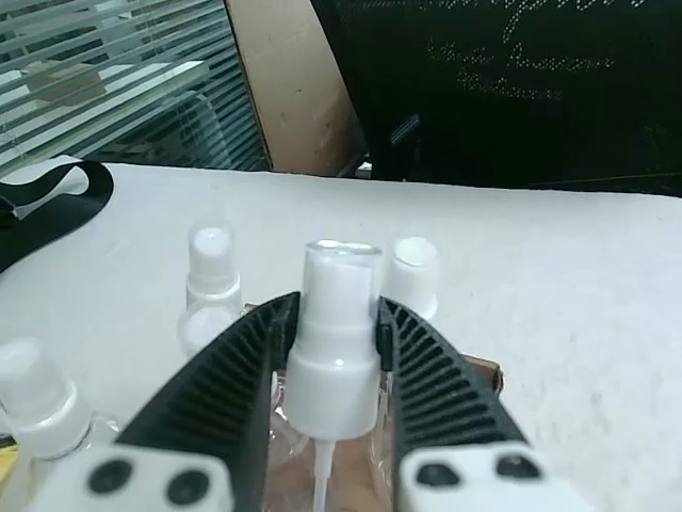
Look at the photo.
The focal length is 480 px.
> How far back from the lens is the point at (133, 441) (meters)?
0.083 m
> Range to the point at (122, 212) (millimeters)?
576 mm
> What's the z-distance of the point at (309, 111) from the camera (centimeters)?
123.5 cm
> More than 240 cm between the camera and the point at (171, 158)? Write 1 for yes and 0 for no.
0
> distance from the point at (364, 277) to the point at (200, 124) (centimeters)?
106.8 cm
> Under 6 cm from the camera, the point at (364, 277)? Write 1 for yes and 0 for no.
0
